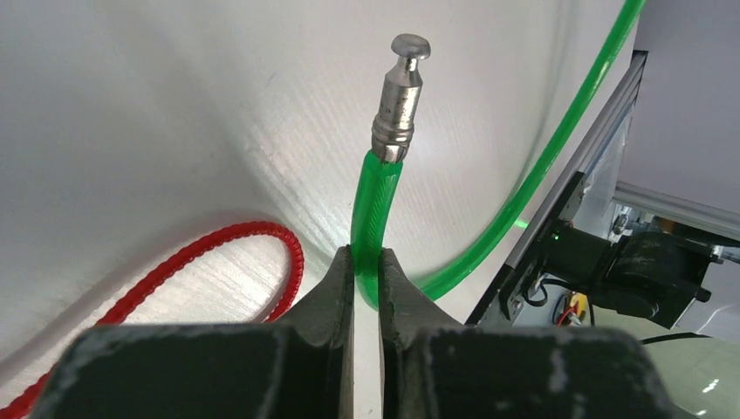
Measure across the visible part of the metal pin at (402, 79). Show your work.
Actual span ≈ 3.4 cm
Edges: (386, 161), (412, 35)
Span in the image = √((412 − 386)² + (161 − 35)²) = 129 px
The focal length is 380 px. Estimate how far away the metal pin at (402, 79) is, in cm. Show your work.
Distance = focal length × actual span ÷ span in the image = 380 × 3.4 ÷ 129 = 10.0 cm
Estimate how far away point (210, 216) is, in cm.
12.9
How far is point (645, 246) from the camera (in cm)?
37.7
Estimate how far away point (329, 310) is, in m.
0.085
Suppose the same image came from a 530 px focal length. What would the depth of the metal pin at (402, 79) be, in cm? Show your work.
Distance = focal length × actual span ÷ span in the image = 530 × 3.4 ÷ 129 = 14.0 cm
